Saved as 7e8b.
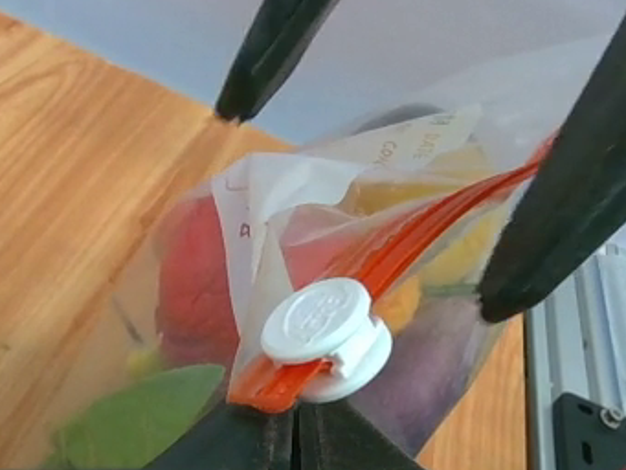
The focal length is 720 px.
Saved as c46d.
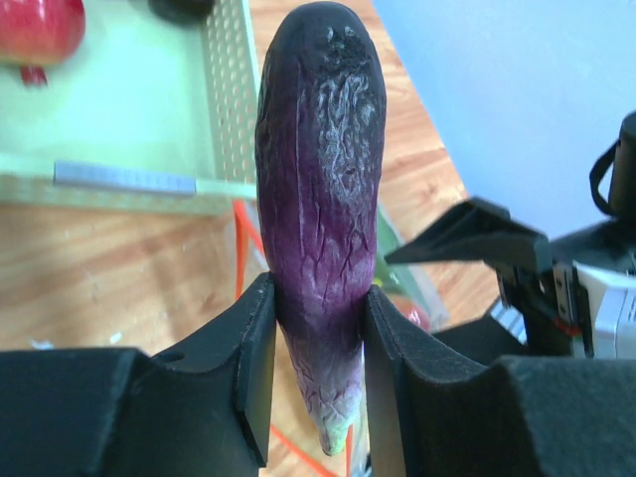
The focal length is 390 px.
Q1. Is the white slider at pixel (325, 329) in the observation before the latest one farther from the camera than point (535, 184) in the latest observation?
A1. No

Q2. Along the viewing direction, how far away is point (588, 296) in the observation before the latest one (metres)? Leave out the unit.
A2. 0.560

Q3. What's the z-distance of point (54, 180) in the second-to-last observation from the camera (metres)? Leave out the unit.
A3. 0.427

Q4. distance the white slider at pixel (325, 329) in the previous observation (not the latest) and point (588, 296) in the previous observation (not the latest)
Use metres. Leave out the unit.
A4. 0.510

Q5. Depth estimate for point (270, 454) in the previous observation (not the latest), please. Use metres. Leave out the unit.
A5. 0.086

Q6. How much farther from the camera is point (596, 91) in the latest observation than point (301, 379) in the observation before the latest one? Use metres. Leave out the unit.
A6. 0.464

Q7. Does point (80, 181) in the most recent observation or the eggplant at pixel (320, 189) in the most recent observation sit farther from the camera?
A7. point (80, 181) in the most recent observation

